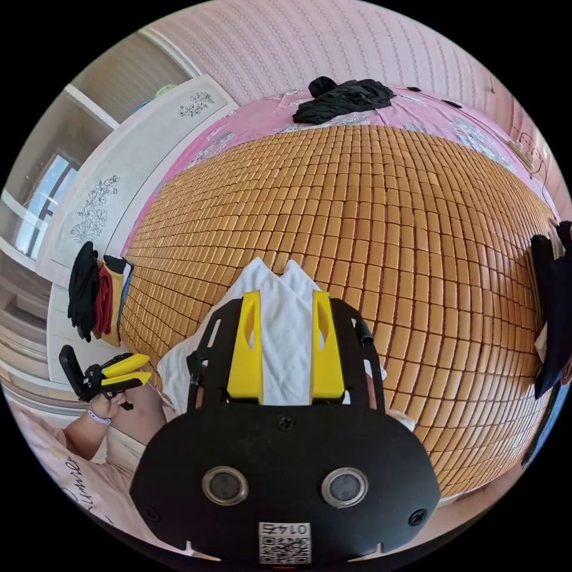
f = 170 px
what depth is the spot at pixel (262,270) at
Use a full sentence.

Looking through the camera, the spot at pixel (262,270) is about 250 millimeters away.

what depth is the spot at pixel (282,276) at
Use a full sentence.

Looking through the camera, the spot at pixel (282,276) is about 238 millimeters away.

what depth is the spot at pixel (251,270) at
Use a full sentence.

Looking through the camera, the spot at pixel (251,270) is about 254 millimeters away.

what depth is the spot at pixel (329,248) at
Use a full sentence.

Looking through the camera, the spot at pixel (329,248) is about 230 millimeters away.

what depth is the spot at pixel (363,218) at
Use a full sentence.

Looking through the camera, the spot at pixel (363,218) is about 226 millimeters away.

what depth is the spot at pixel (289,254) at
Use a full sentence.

Looking through the camera, the spot at pixel (289,254) is about 250 millimeters away.

